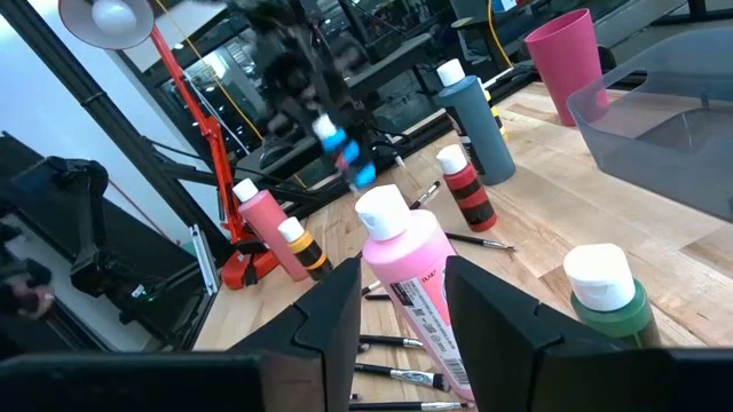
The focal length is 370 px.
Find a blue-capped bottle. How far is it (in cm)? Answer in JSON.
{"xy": [352, 159], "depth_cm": 48.1}
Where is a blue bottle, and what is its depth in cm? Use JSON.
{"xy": [462, 96], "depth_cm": 44.2}
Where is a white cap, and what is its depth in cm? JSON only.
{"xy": [597, 264], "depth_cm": 17.2}
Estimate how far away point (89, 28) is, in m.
0.591
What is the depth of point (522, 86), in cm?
77.8
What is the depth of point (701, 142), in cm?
35.1
